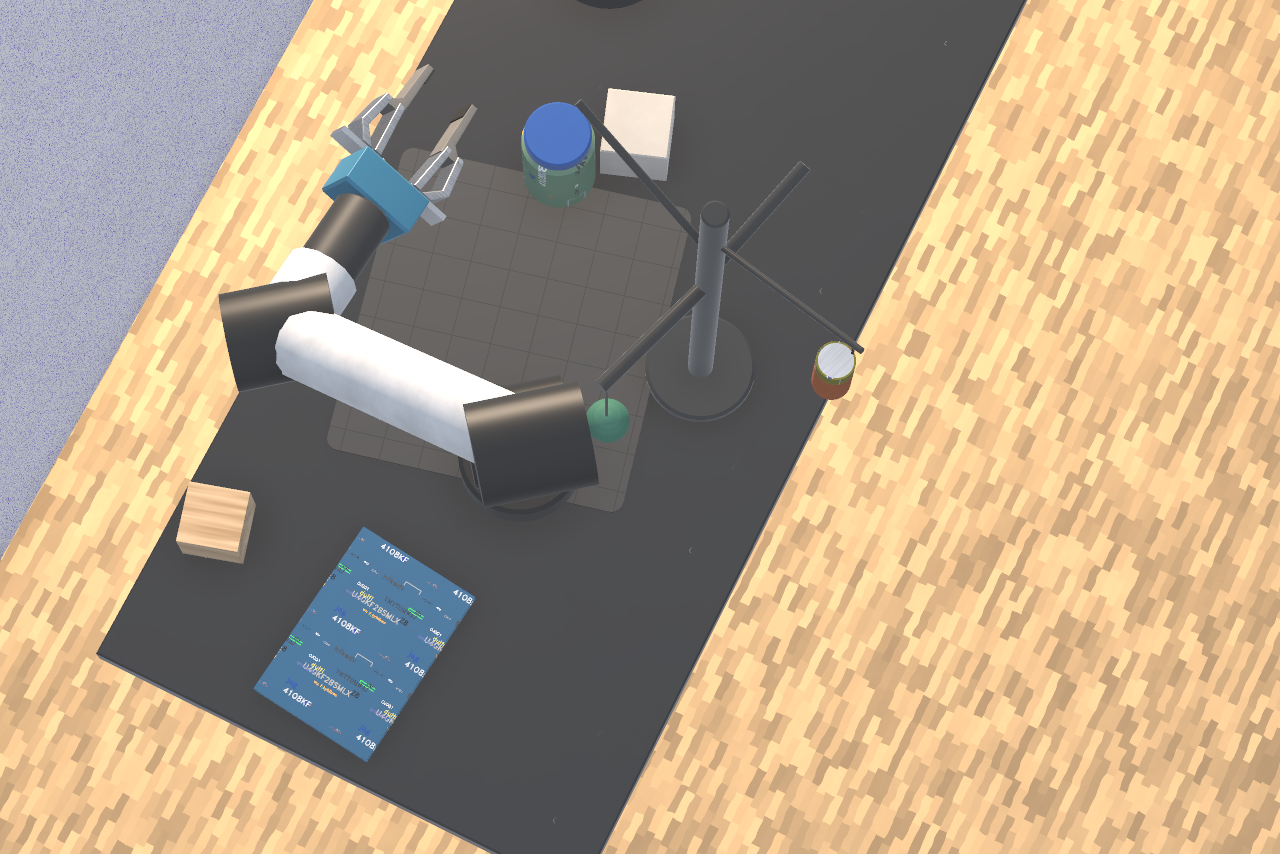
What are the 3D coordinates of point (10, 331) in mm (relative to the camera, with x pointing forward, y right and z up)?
(3599, -685, 104)

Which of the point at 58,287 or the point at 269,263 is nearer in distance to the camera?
the point at 58,287

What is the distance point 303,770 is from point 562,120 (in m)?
1.130

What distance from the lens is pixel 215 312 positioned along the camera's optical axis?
4.052 metres

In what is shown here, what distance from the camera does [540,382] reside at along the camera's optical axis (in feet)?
9.793

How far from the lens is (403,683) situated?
3043mm

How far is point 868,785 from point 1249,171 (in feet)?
2.988

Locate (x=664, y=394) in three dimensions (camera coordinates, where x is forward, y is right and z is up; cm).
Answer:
(311.2, 2.3, 3.1)

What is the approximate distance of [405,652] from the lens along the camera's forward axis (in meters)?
3.051

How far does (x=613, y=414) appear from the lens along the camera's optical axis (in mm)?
2944

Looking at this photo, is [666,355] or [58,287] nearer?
[666,355]

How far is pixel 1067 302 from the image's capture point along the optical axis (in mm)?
4066

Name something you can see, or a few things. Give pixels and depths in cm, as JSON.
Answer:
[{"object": "ball", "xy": [608, 423], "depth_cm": 294.3}, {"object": "block", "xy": [216, 522], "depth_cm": 304.0}]

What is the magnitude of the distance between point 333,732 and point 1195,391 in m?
1.428

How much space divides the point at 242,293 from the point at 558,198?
39.5 centimetres

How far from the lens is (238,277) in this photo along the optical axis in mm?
4064

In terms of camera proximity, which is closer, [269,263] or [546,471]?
[546,471]

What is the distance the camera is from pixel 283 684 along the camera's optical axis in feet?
9.981
